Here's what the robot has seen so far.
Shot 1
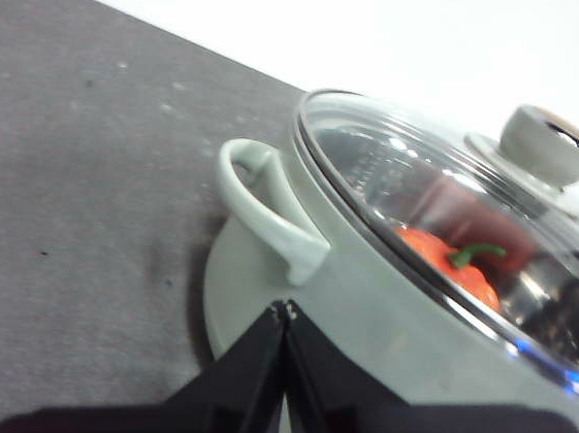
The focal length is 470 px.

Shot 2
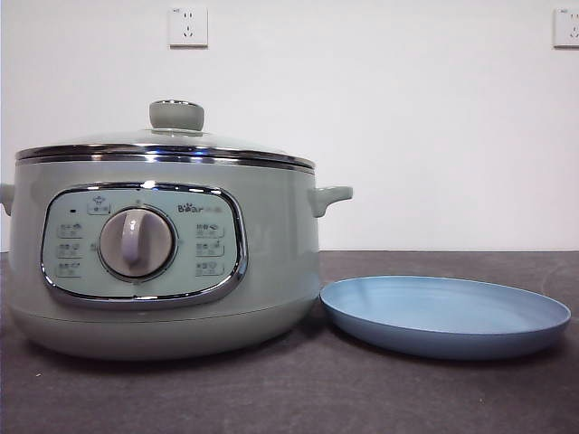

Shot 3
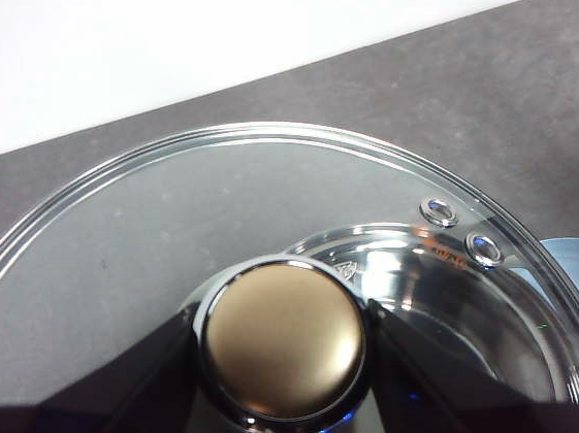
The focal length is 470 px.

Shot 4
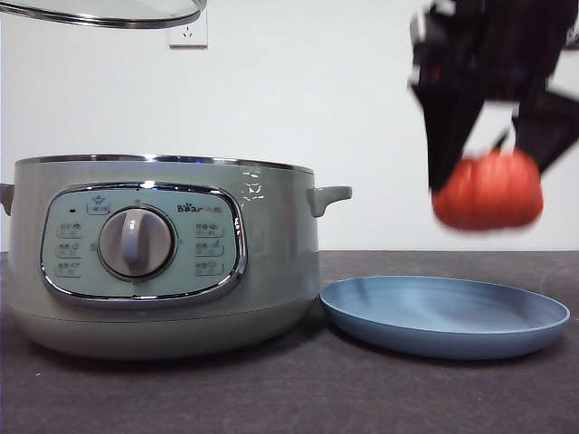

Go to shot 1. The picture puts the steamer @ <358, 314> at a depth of 0.178 m.
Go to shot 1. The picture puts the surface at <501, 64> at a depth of 0.907 m.
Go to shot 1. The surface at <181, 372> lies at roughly 0.252 m from the camera.
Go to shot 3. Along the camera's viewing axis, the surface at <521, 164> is 0.644 m out.
